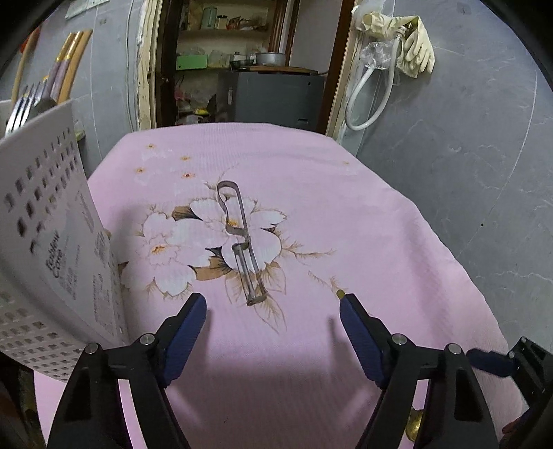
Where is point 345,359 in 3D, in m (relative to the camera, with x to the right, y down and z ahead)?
(0.048, 0.079, 0.121)

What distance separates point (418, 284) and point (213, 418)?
20.6 cm

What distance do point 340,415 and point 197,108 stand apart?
1999 mm

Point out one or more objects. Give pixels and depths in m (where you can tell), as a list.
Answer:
- white hose [393,68]
- pink cloth [346,207]: 0.242 m
- white perforated utensil holder [45,207]
- metal peeler [243,246]: 0.178 m

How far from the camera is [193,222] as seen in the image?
18.8 cm

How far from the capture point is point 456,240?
0.46 m

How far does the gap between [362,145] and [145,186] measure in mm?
850

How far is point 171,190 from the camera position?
8.43 inches

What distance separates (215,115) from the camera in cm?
125.1

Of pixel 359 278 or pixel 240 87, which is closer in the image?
pixel 359 278

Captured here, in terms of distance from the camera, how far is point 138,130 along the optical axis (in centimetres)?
51.1

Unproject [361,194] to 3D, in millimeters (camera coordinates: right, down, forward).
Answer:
(121, -64, 273)

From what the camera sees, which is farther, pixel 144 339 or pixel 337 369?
pixel 337 369

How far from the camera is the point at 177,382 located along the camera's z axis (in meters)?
0.10

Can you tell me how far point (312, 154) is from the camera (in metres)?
0.34

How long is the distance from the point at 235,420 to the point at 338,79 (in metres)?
0.94

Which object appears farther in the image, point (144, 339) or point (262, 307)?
point (262, 307)

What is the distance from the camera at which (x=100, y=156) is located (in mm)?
497
